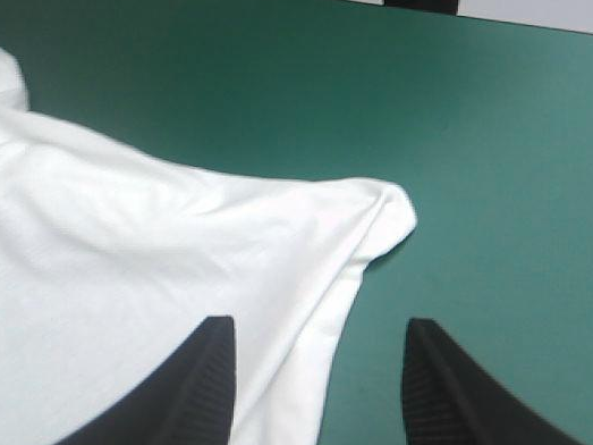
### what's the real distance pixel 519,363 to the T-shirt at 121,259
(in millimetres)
322

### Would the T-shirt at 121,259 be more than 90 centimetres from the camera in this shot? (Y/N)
N.

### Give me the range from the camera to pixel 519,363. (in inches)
16.2

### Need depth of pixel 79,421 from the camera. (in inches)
16.5

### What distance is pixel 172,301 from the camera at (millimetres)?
447

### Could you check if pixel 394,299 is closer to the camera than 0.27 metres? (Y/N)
N.

